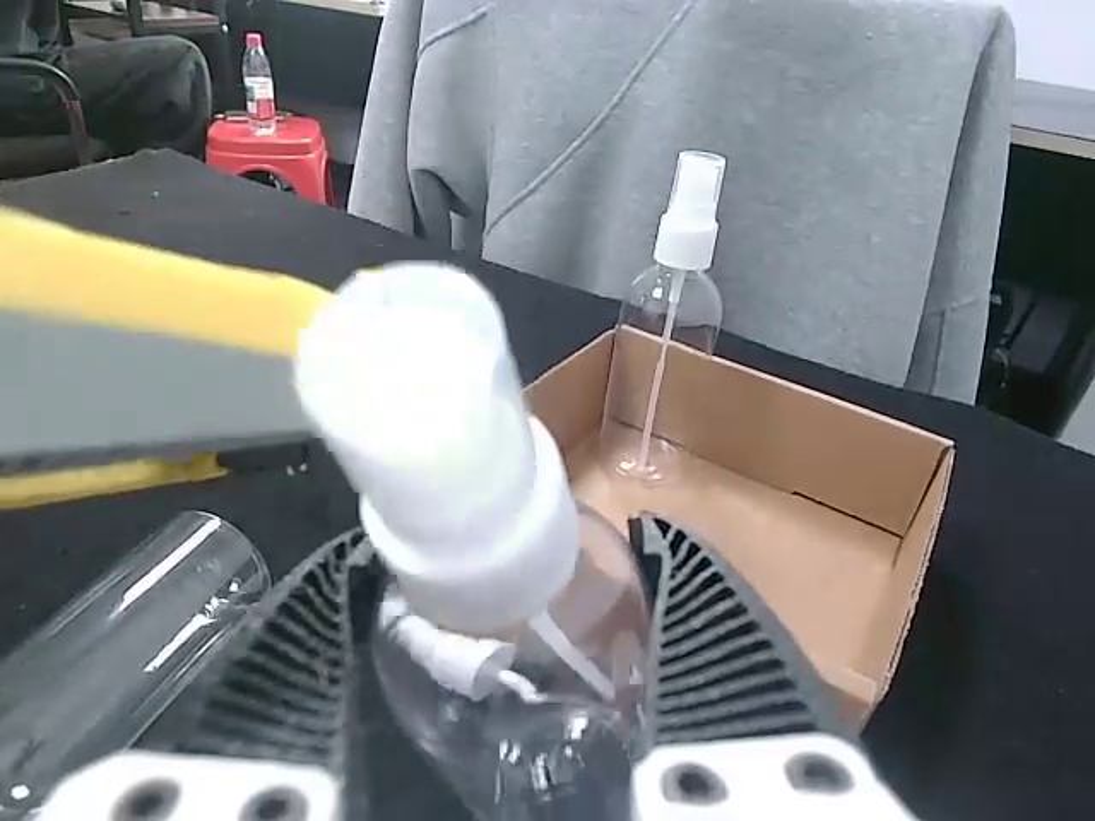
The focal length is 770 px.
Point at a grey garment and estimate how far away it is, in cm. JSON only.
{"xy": [685, 120], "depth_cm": 56.4}
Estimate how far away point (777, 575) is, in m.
0.31
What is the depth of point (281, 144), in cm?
168.8
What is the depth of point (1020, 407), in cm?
146.7
